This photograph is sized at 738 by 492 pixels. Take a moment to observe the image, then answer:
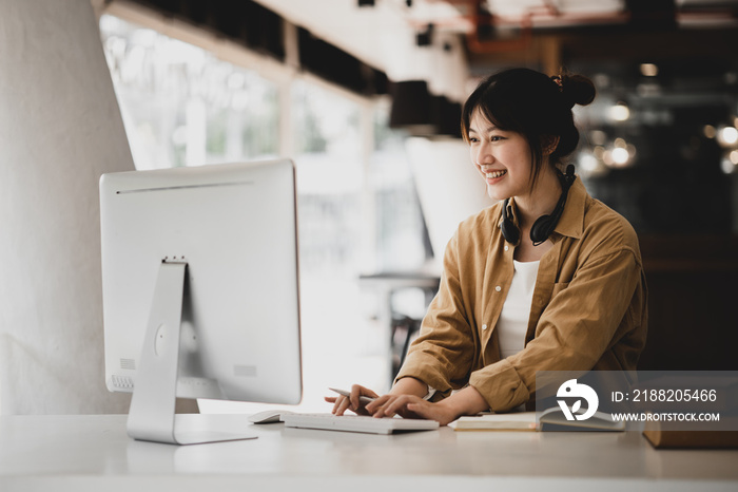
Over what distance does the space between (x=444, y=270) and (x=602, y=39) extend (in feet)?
19.0

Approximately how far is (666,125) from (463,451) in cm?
778

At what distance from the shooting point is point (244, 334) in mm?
1467

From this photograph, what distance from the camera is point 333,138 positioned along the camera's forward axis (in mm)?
8609

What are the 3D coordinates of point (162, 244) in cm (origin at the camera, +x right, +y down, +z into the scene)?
(-41, 0, 156)

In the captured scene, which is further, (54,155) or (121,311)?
(54,155)

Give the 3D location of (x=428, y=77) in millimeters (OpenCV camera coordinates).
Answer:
(582, -1644, 7645)

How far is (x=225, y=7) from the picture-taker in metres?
5.30

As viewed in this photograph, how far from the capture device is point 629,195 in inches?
332

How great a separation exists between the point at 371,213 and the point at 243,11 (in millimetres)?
3803

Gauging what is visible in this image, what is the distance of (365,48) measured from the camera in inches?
314

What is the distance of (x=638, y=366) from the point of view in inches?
130

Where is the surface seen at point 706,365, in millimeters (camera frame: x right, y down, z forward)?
(1704, 604, 3943)

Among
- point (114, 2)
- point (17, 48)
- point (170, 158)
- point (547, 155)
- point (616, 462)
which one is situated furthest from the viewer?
point (170, 158)

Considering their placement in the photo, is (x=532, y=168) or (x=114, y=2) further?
(x=114, y=2)

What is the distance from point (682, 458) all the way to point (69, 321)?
1861mm

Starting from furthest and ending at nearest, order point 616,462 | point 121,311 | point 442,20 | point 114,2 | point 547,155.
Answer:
point 442,20 > point 114,2 > point 547,155 > point 121,311 > point 616,462

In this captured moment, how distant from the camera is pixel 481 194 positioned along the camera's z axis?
765 centimetres

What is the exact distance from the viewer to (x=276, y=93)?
7039 millimetres

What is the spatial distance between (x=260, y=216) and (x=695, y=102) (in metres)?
7.86

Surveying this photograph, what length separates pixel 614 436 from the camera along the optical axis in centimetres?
149

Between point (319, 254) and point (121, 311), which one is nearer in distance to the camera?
point (121, 311)

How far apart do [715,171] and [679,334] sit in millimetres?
4477
